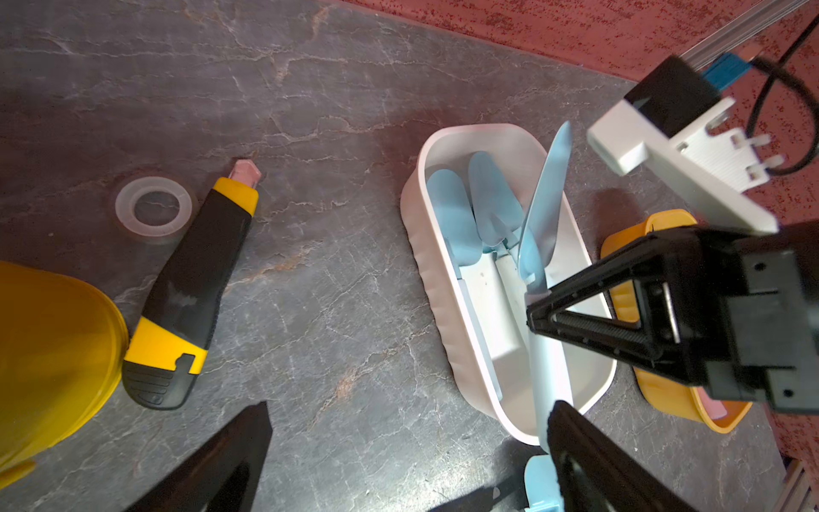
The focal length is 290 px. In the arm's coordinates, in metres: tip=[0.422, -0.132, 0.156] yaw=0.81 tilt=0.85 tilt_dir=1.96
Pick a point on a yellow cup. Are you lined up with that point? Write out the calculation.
Yellow cup: at (75, 318)
Where the gripper would land if it went straight down: (326, 375)
Error right in the picture ≈ -0.127 m
Error up in the picture ≈ 0.032 m
Picture right, in the arm's axes = (cos(yaw), sin(yaw)) = (cos(0.81), sin(0.81)) = (0.689, 0.724)
Picture up, in the arm's axes = (-sin(yaw), cos(yaw)) = (-0.724, 0.689)
Move = error right * picture right + error up * picture up = -0.127 * (0.689, 0.724) + 0.032 * (-0.724, 0.689) = (-0.111, -0.070) m
Goal = tip + move = (0.422, -0.132) + (-0.111, -0.070) = (0.311, -0.202) m
Length of the move = sqrt((-0.111)^2 + (-0.070)^2) = 0.131 m
Lined up (within 0.02 m)? 0.131 >= 0.02, so no
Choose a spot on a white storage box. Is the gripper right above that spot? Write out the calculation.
White storage box: at (516, 150)
Where the gripper would land if it went straight down: (326, 375)
Error right in the picture ≈ 0.167 m
Error up in the picture ≈ 0.202 m
Picture right, in the arm's axes = (cos(yaw), sin(yaw)) = (cos(0.81), sin(0.81)) = (0.689, 0.724)
Picture up, in the arm's axes = (-sin(yaw), cos(yaw)) = (-0.724, 0.689)
Move = error right * picture right + error up * picture up = 0.167 * (0.689, 0.724) + 0.202 * (-0.724, 0.689) = (-0.031, 0.260) m
Goal = tip + move = (0.422, -0.132) + (-0.031, 0.260) = (0.391, 0.128) m
Length of the move = sqrt((-0.031)^2 + 0.260^2) = 0.262 m
Lined up (within 0.02 m)? 0.262 >= 0.02, so no
